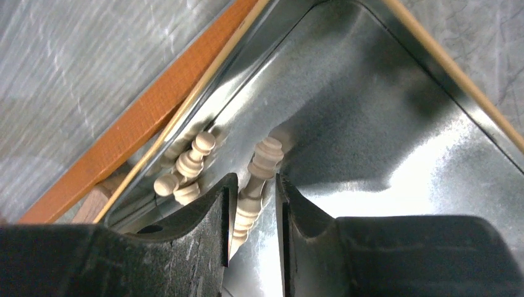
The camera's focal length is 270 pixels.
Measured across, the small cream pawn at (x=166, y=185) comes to 14mm.
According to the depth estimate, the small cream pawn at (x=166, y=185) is 152mm from the camera.
